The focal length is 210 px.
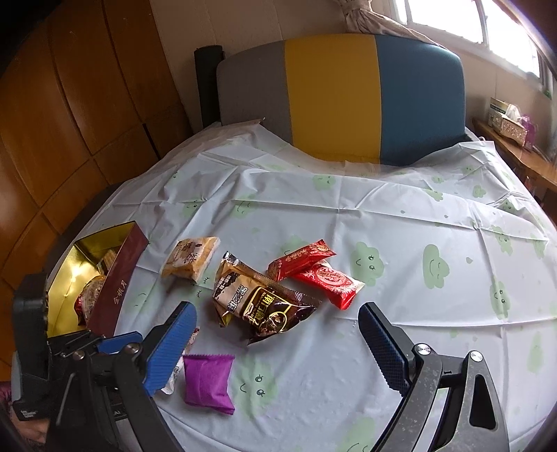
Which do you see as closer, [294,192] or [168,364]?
[168,364]

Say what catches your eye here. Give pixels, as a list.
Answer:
- cluttered shelf (515,153)

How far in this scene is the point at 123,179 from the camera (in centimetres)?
94.0

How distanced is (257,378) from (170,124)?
4.943 feet

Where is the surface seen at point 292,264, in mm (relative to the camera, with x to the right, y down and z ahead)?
(18, 24, 243)

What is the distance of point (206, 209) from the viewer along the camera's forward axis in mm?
374

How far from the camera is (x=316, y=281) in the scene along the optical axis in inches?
8.96

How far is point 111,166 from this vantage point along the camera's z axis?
83.7 centimetres

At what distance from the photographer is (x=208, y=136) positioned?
2.509ft

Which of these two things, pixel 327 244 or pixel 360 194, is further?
pixel 360 194

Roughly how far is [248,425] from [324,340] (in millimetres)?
118

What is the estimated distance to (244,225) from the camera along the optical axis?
1.081 ft

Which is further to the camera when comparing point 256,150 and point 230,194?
point 256,150

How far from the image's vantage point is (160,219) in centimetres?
39.1

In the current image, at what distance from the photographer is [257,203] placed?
0.359 m

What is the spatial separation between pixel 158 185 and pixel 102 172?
69.2 centimetres

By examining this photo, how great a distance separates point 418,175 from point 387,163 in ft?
0.754

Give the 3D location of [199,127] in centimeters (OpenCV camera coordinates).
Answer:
(-56.2, -84.3, 131.7)
